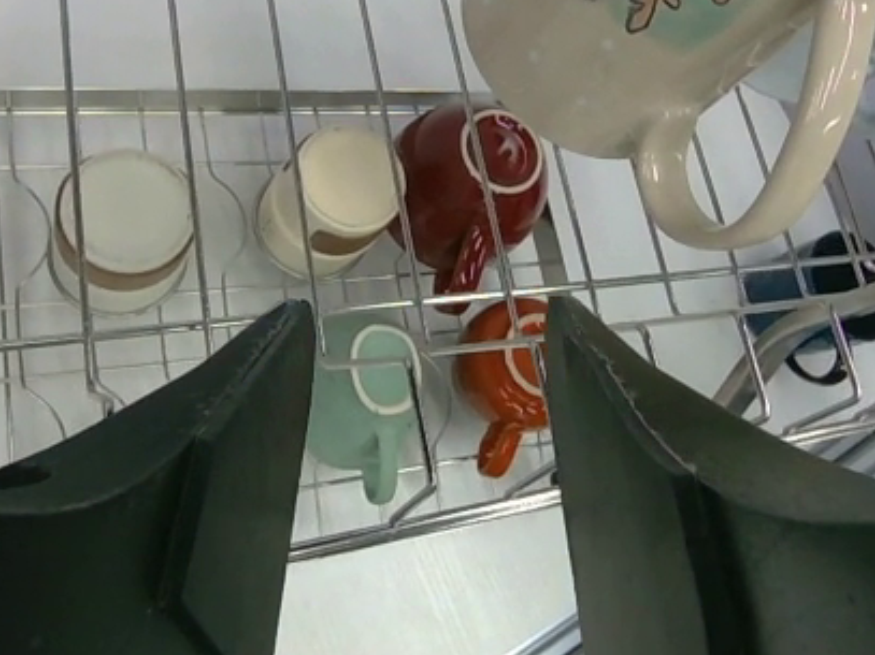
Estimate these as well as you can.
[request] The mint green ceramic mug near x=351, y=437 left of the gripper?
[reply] yes
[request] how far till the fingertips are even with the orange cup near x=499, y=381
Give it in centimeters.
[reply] 16.1 cm
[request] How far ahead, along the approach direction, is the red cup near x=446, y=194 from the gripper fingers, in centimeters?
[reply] 26.4 cm
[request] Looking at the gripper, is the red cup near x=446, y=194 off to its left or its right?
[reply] right
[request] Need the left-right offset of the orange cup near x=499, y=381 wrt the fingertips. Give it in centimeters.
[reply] 4.3 cm to the right
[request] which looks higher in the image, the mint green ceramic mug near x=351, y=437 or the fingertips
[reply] the fingertips
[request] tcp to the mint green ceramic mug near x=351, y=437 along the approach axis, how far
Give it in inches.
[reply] 4.8 in
